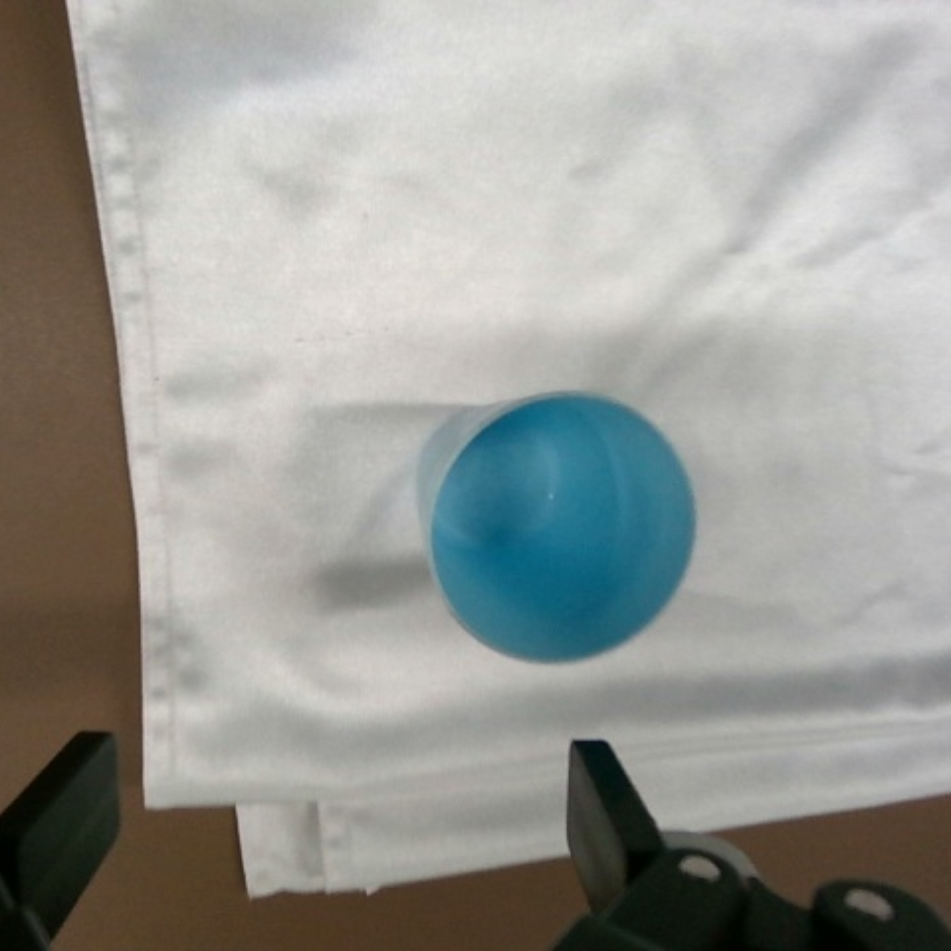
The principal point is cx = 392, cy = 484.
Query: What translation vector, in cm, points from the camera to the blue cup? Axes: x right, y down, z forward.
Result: 6.2, 1.5, 28.4
